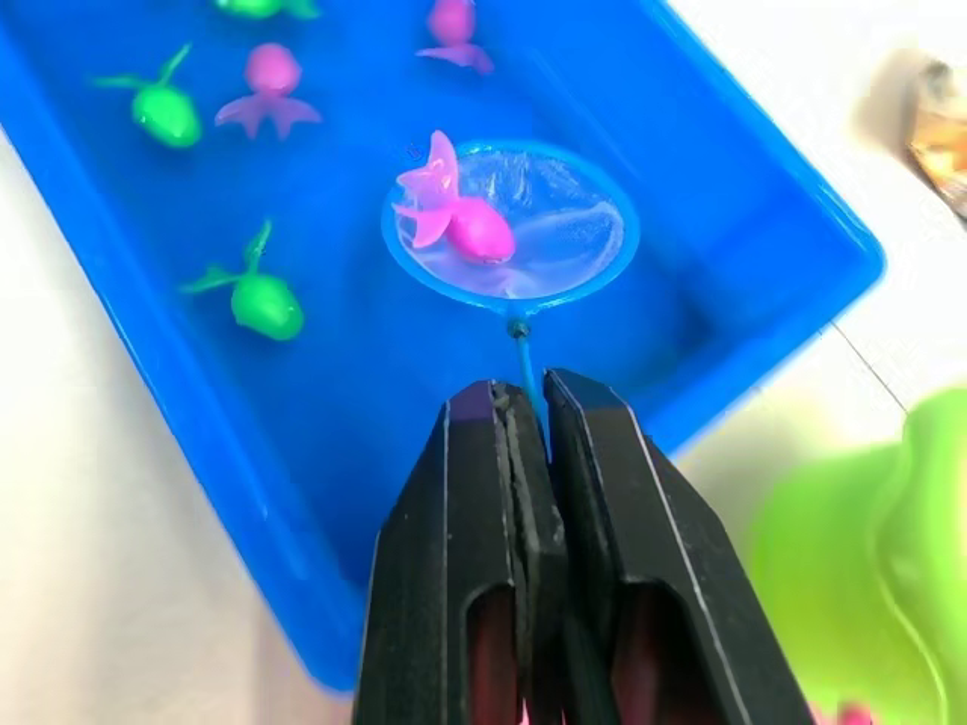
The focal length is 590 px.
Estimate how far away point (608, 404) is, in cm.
7.5
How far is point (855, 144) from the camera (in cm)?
38.0
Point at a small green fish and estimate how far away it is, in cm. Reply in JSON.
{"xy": [162, 109], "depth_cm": 19.1}
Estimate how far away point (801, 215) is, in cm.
20.2
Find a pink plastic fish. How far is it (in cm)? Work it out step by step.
Location: (274, 74)
Endpoints: (250, 85), (316, 122)
Size in the image = √((316 − 250)² + (122 − 85)²) = 76 px
Real size ≈ 2.7 cm
Distance = focal length × real size / size in the image = 590 × 2.7 / 76 = 21.0 cm
